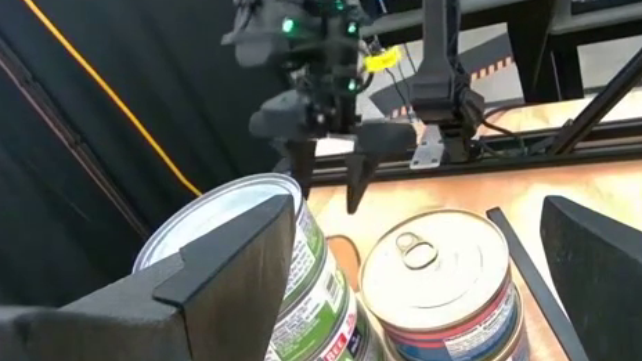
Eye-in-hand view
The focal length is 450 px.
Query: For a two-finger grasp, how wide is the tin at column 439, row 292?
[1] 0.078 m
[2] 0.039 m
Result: 1
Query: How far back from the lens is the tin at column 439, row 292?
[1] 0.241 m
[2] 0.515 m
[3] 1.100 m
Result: 1
